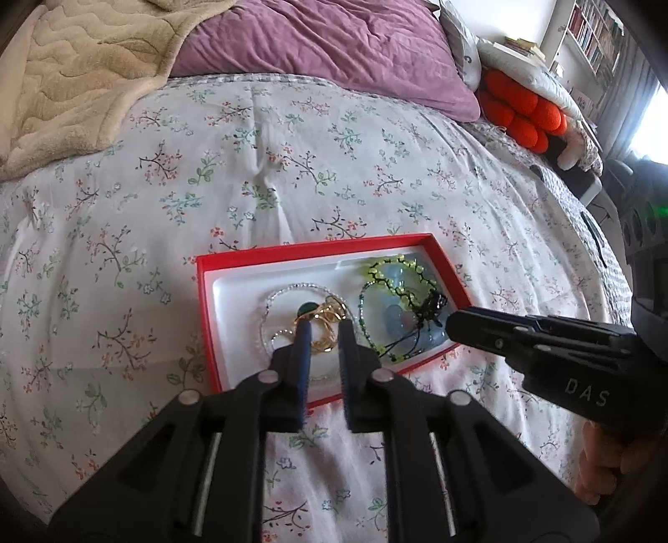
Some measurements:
1. Quick one: depth of the surface at (299, 212)? In m, please.
~0.244 meters
2. What is the depth value of the surface at (270, 279)? In m, please.
~0.159 meters
3. Find how much deeper the surface at (318, 54) is than the surface at (408, 280) in this image. In m, please.
~0.220 meters
4. Depth to the surface at (349, 82), please. In m, please.
~0.452 meters
